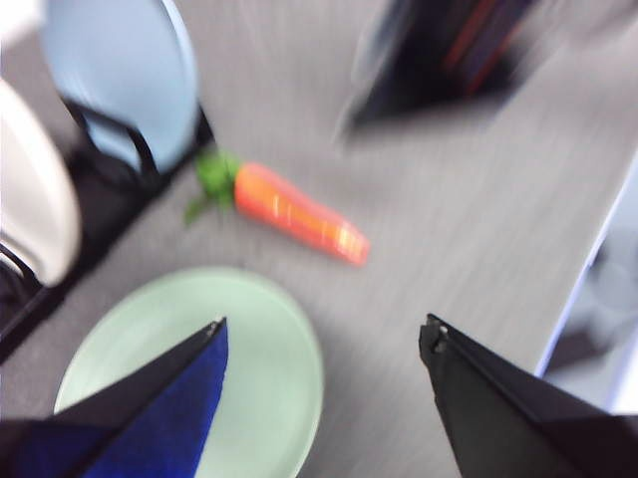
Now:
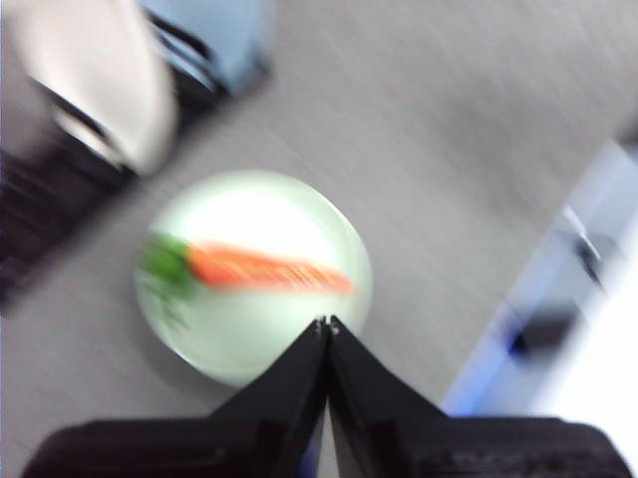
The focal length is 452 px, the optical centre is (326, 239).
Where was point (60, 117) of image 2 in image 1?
out of view
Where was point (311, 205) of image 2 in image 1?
[261, 296]
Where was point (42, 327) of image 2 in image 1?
out of view
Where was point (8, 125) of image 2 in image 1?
out of view
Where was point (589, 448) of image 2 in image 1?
on the gripper
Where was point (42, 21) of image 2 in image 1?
out of view
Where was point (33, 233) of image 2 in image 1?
out of view
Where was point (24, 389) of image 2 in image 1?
out of view
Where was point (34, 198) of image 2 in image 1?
out of view
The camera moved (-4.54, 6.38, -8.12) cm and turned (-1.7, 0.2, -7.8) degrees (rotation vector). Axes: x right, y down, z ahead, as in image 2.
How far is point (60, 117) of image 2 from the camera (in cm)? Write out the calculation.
In image 1: out of view, so can't triangulate
Depth by eye ≈ 50.0 cm
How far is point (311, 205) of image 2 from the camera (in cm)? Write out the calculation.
In image 1: (261, 296)
Lens distortion: small
Corrected for the turn = (261, 296) rotated by (1.7, -0.2, 7.8) degrees = (253, 273)
Parallax in y = 273 - 205 = 68 px
Pixels from centre = 273 - 239 = 34 px
Depth = (focal length · move down - pixels from centre · move ahead) / parallax = (452 · 6.38 - 34 · (-8.12)) / 68 = (2883.76 - (-276.08)) / 68 = 3159.84 / 68 = 46.5 cm
